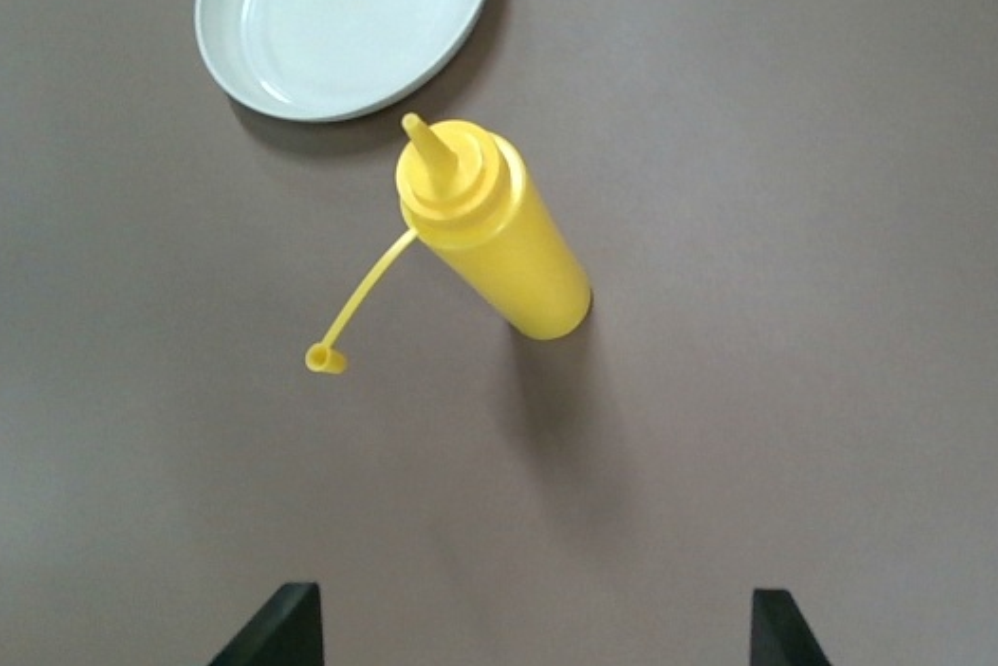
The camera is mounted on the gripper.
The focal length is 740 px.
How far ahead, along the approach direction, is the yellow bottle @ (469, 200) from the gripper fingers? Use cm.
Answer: 9.3
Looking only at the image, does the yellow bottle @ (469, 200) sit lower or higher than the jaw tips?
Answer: higher
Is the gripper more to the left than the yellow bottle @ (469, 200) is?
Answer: no
